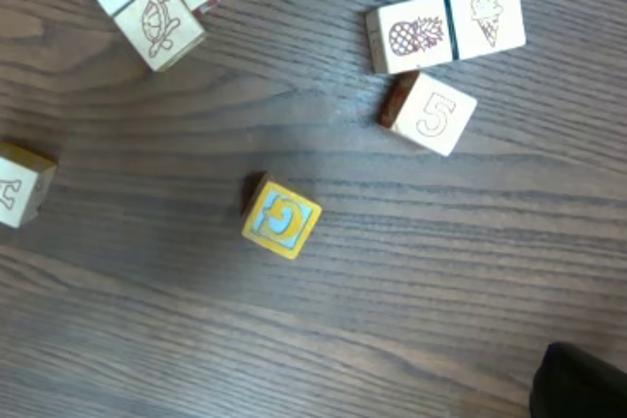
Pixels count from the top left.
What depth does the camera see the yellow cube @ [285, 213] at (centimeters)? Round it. 27 cm
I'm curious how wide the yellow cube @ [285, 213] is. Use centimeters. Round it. 3 cm
